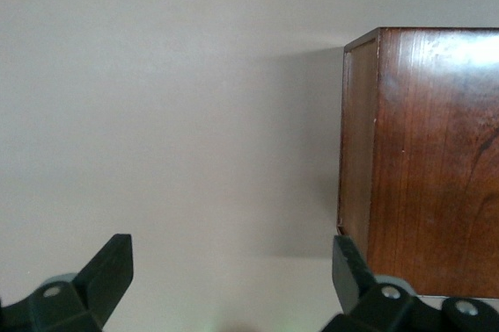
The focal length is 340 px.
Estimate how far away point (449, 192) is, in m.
0.425
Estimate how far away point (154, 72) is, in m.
0.646
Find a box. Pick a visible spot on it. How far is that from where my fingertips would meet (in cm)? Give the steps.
Where the fingertips would meet: at (232, 253), depth ≈ 16.4 cm
Box: at (444, 165), depth ≈ 42.1 cm
Forward = object depth − fingertip depth = 42.1 − 16.4 = 25.7 cm
Right of the fingertips ≈ 24.8 cm
Down from the fingertips ≈ -1.2 cm
Distance = √(forward² + right² + down²) = √(25.7² + 24.8² + (-1.2)²) = 35.7 cm
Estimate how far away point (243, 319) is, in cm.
69.3
